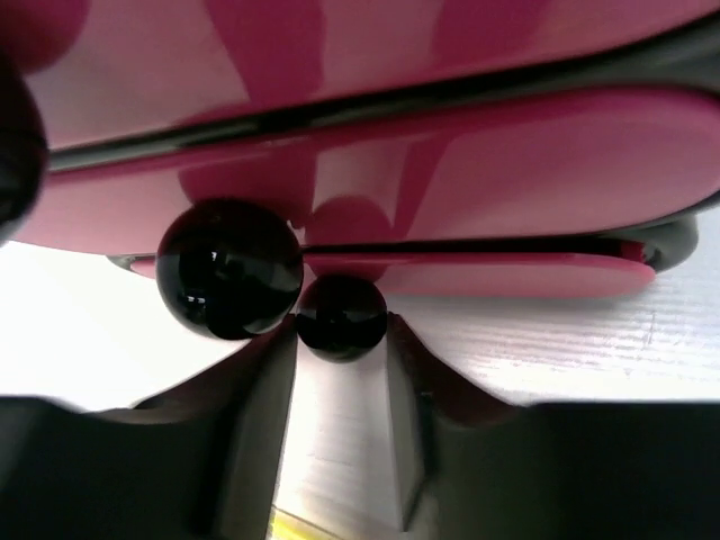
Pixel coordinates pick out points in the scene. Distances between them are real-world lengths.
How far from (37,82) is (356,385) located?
141 mm

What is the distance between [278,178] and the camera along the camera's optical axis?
0.081m

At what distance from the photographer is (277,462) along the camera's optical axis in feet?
0.371

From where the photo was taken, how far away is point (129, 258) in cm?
15.2

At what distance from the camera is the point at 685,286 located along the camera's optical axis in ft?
0.464

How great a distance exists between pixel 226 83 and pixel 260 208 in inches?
1.29

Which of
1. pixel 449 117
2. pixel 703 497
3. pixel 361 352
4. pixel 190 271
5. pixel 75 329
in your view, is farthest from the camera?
pixel 75 329

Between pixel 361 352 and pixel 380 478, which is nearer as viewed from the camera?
pixel 361 352

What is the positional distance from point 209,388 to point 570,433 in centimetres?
6.9

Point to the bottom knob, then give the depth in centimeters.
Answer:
(341, 317), 13.3 centimeters

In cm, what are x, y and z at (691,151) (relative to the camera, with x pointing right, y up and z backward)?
(4.7, 1.8, -6.2)

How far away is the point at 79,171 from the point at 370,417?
0.127m

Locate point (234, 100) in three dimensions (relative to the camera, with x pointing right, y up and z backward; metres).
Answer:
(-0.018, 0.025, -0.063)

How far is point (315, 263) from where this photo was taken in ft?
0.426

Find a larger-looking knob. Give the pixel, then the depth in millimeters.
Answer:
[230,268], 83 millimeters

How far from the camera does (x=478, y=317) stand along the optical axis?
0.537 feet

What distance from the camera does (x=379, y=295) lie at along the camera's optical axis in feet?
0.462

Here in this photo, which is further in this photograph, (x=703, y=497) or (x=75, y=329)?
(x=75, y=329)

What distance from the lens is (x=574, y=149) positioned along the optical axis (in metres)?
0.064
